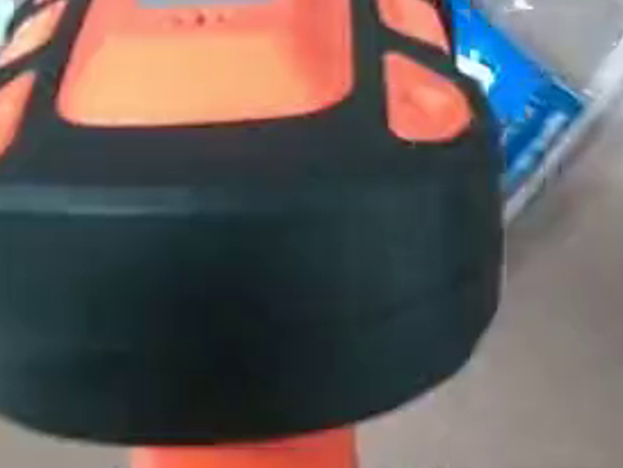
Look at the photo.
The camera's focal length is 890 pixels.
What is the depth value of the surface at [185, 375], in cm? 7.4 cm
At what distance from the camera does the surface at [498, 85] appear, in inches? 11.7 in
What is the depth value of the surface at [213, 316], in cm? 7.2 cm
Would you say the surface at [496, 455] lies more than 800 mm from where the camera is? No
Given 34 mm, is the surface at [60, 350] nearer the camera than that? No
